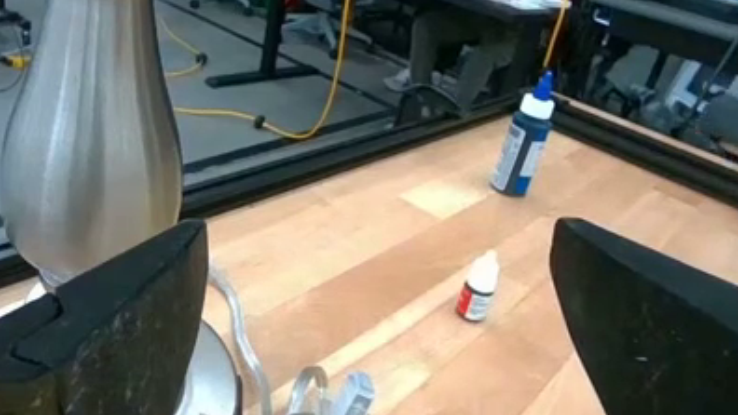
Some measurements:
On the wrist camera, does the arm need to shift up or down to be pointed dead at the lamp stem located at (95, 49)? Up
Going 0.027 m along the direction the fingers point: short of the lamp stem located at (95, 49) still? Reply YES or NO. YES
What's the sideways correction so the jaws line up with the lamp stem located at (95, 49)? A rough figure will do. Left: 0.07 m
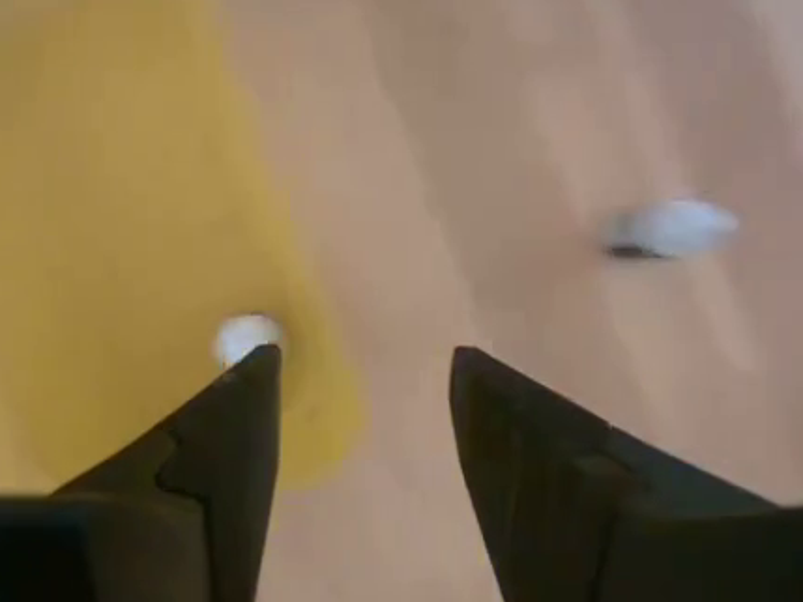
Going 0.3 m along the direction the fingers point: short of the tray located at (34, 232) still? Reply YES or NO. NO
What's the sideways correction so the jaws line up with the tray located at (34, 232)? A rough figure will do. Left: 0.11 m
